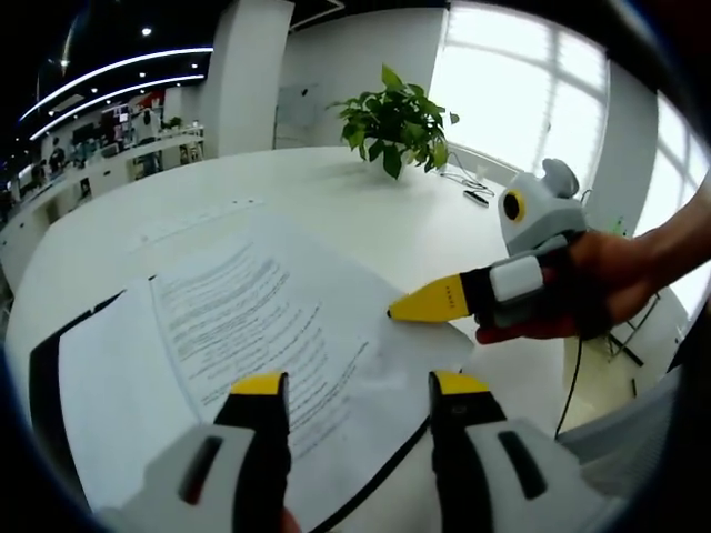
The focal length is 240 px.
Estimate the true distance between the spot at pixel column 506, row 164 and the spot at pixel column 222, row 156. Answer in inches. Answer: 114.3 in
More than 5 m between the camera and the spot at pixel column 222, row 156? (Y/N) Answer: N
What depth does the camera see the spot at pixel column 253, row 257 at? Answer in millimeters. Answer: 273 mm
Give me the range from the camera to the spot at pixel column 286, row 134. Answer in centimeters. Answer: 295.3 cm
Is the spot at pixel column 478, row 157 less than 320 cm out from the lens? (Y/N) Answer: Y
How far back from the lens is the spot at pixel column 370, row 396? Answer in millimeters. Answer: 154 mm
